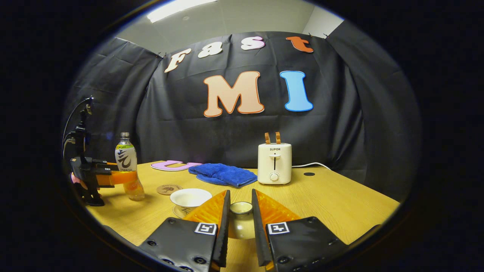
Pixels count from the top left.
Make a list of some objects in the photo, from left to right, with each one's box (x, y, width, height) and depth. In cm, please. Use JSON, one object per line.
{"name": "round wooden coaster", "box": [157, 184, 26, 11], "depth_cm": 32.8}
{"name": "white bowl", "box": [170, 188, 42, 26], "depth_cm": 21.5}
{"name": "blue towel", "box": [188, 163, 69, 25], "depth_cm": 51.0}
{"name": "orange letter M", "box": [203, 71, 61, 46], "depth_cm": 68.8}
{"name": "white toaster", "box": [257, 143, 35, 42], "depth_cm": 41.7}
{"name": "blue letter I", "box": [280, 71, 33, 40], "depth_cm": 62.2}

